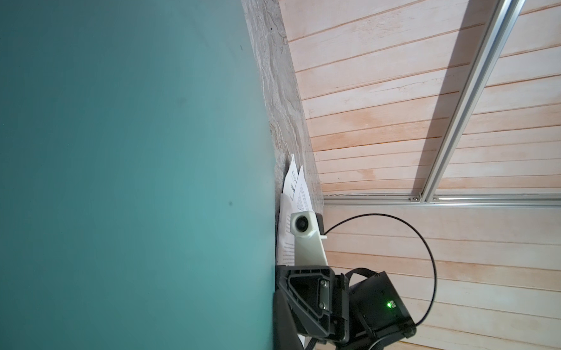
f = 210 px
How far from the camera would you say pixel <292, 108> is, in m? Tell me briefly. I'd say 0.463 m.
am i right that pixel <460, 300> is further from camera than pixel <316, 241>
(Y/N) Y
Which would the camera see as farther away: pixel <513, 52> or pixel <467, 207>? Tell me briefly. Pixel <467, 207> is the more distant one.
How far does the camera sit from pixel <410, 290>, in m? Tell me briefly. Approximately 0.709 m.
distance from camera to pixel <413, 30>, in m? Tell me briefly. Looks like 0.453 m.
